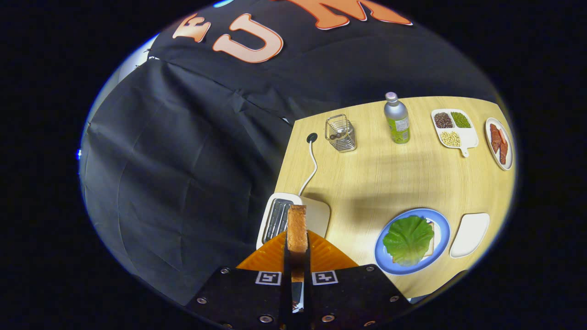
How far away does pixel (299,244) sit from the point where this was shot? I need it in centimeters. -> Approximately 9.9 cm
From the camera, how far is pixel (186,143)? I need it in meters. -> Approximately 0.630 m
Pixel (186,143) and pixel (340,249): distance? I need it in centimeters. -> Approximately 87.3 cm
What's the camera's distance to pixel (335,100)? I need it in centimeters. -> Approximately 68.1 cm
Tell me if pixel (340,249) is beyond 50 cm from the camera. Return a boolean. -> False
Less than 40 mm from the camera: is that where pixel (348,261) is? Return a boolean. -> False
